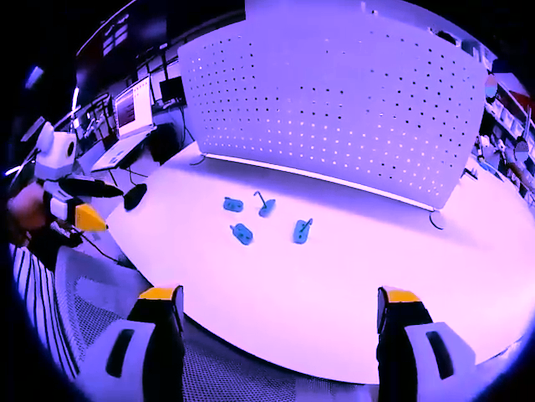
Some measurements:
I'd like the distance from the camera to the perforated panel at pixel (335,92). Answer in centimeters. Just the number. 25.9
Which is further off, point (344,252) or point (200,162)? point (200,162)
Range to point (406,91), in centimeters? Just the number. 19.4
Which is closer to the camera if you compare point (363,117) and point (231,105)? point (363,117)
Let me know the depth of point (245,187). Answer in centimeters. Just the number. 39.9
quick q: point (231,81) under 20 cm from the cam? no
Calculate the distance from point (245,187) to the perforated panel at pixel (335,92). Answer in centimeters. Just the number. 27.8
